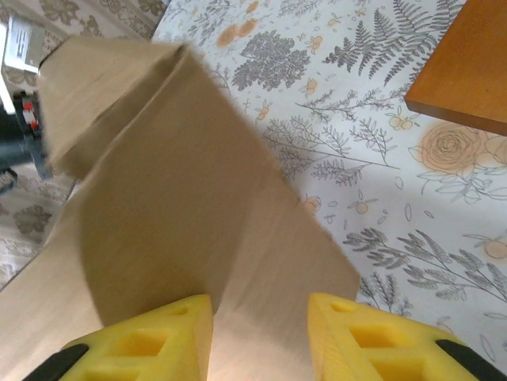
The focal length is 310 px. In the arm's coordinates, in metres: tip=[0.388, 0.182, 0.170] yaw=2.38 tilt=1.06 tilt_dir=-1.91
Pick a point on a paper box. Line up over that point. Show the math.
Paper box: pixel (184, 209)
Where the gripper would land: (395, 329)
Error right in the image ≈ -0.006 m
Error up in the image ≈ 0.024 m
Image right, in the arm's axes = (cos(yaw), sin(yaw)) = (cos(2.38), sin(2.38)) = (-0.724, 0.690)
Image up, in the arm's axes = (-sin(yaw), cos(yaw)) = (-0.690, -0.724)
Move = error right · image right + error up · image up = -0.006 · (-0.724, 0.690) + 0.024 · (-0.690, -0.724) = (-0.012, -0.022) m
Goal = tip + move = (0.388, 0.182) + (-0.012, -0.022) = (0.376, 0.160) m
Length of the move = √((-0.012)² + (-0.022)²) = 0.025 m
Already lined up (within 0.02 m)? 0.025 ≥ 0.02, so no
